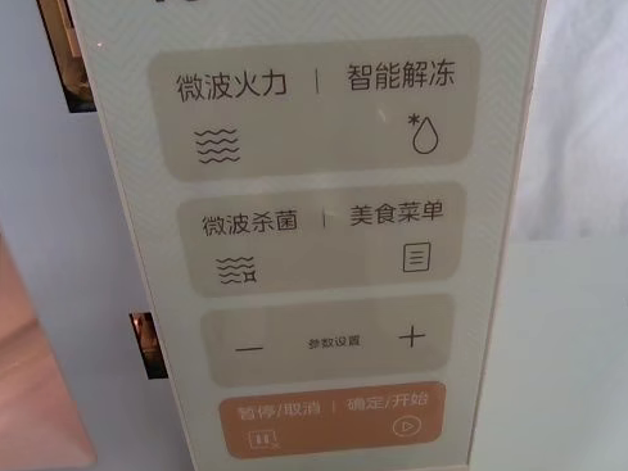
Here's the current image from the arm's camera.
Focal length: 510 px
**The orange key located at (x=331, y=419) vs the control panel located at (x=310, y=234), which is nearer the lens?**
The closer one is the control panel.

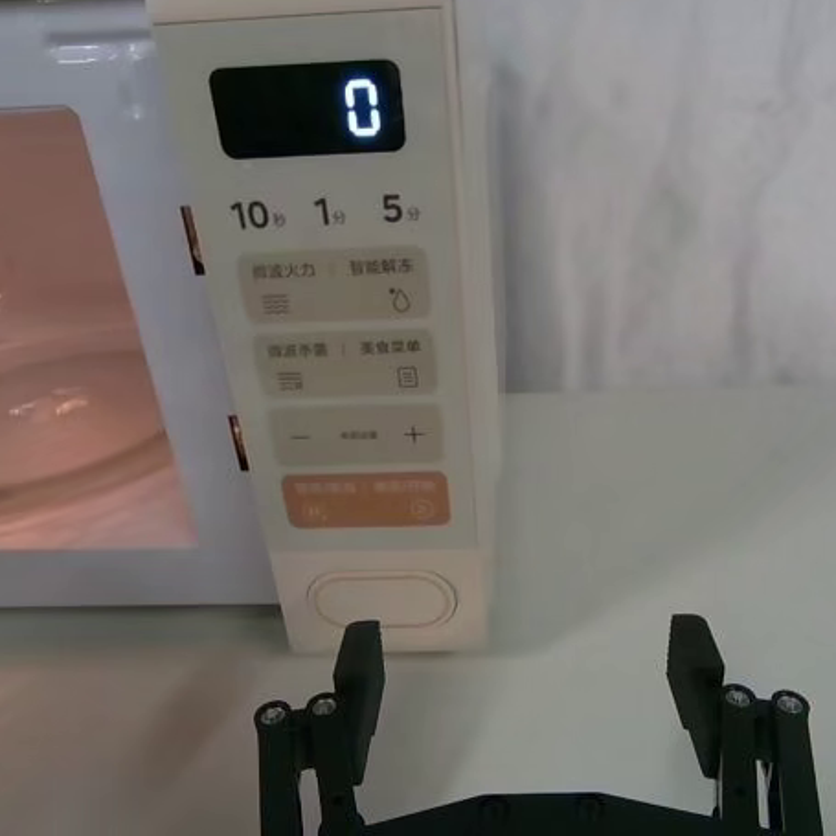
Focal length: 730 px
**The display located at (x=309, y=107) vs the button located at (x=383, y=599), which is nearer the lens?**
The closer one is the display.

